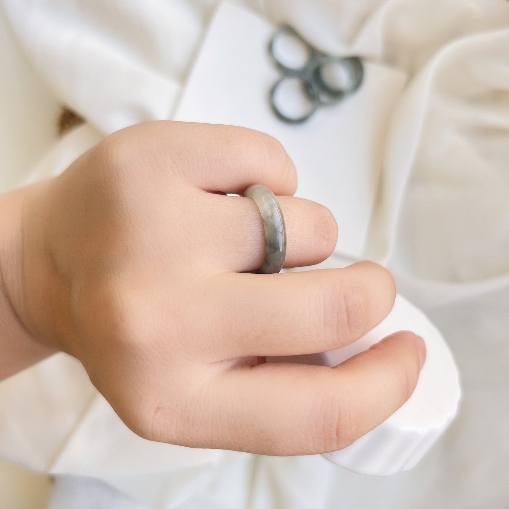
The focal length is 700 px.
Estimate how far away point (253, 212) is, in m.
0.171
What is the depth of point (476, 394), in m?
0.233
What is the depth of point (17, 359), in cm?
21.7
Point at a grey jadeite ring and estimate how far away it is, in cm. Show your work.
Location: (269, 227)
Edge pixels: (262, 186), (277, 272)
Size in pixels = √((277 - 262)² + (272 - 186)²) = 87 px
Physical size ≈ 2.1 cm
Distance = focal length · physical size / size in pixels = 700 · 2.1 / 87 = 16.9 cm
